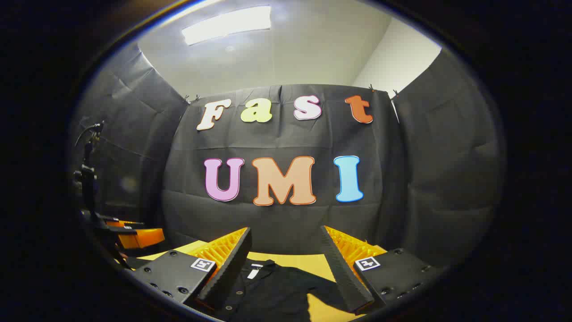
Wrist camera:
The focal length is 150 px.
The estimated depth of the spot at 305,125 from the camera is 87.8 cm.
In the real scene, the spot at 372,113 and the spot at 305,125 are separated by 52.5 cm, point to point.
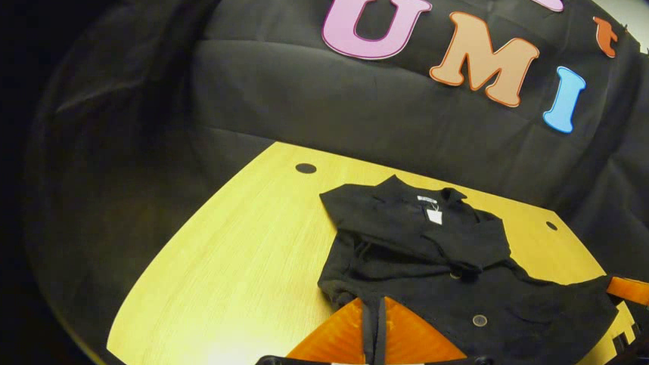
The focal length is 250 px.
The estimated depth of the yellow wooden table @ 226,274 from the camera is 27.6 cm.
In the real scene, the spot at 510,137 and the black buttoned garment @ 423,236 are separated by 58.9 cm, point to point.
